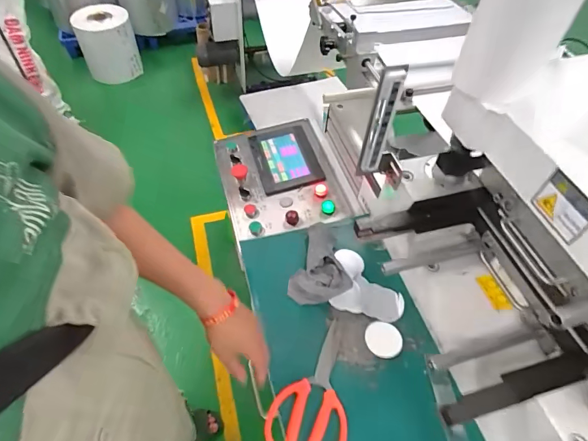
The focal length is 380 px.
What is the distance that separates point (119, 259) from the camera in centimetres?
28.0

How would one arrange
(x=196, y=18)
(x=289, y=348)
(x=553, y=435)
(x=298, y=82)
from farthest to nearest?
(x=196, y=18) → (x=298, y=82) → (x=289, y=348) → (x=553, y=435)

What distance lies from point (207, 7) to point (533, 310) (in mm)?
2061

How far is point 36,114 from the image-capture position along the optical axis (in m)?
0.265

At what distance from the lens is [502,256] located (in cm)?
59.5

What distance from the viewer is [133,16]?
2405mm

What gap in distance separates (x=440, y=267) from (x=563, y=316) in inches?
8.75

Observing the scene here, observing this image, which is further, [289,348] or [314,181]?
[314,181]

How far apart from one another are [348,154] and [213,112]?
1.541 metres

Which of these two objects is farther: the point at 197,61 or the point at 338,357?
the point at 197,61

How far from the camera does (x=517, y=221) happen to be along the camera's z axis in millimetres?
545

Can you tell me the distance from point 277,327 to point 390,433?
308 mm

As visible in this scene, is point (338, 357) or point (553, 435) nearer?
point (553, 435)

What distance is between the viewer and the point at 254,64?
2317 mm

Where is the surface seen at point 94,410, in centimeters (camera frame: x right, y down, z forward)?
(-13.1, 12.4, 24.9)

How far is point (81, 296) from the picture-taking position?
252 mm

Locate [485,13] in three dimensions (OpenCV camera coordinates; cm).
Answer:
(26.2, -28.3, 53.1)

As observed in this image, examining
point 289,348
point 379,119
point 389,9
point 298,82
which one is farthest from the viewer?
point 298,82

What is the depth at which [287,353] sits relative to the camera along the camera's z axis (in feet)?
2.583

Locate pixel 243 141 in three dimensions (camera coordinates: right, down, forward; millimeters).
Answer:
(-129, -202, 978)

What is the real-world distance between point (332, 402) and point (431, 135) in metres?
0.834

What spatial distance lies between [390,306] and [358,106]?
0.444 m

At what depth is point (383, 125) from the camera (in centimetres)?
59.6
